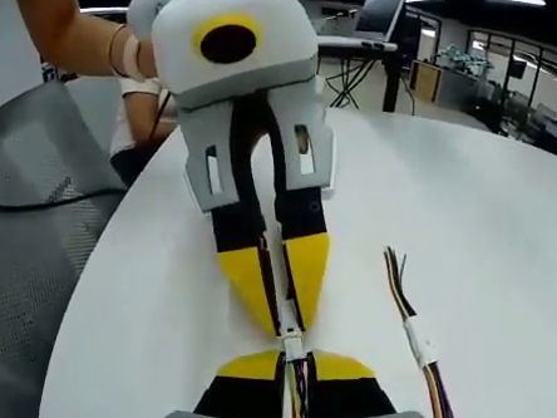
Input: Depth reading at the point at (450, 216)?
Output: 23.2 cm.
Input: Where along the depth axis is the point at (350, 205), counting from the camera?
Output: 24.4 cm.
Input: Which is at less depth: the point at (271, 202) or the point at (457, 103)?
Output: The point at (271, 202).
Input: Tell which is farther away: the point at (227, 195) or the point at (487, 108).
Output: The point at (487, 108).
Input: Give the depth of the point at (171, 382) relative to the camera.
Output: 11.7 cm.
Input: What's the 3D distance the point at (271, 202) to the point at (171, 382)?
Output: 17.5 cm.
